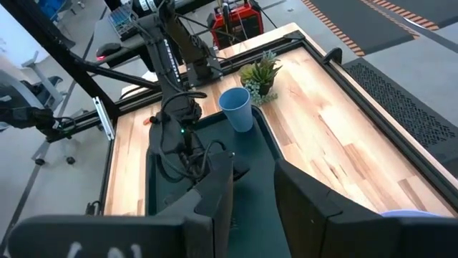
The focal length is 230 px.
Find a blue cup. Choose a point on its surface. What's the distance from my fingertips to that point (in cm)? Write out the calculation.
Where the fingertips would meet: pixel (253, 168), depth ≈ 10.9 cm
Blue cup: pixel (234, 97), depth ≈ 63.3 cm
Ahead = object depth - fingertip depth = 63.3 - 10.9 = 52.4 cm
Right of the fingertips ≈ 0.0 cm
Down from the fingertips ≈ -10.3 cm
Total distance = √(ahead² + right² + down²) = √(52.4² + 0.0² + (-10.3)²) = 53.4 cm
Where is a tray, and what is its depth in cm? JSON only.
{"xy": [256, 235], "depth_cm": 46.8}
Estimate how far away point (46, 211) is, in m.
1.707
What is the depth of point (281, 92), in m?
0.717
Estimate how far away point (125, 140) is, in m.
0.767
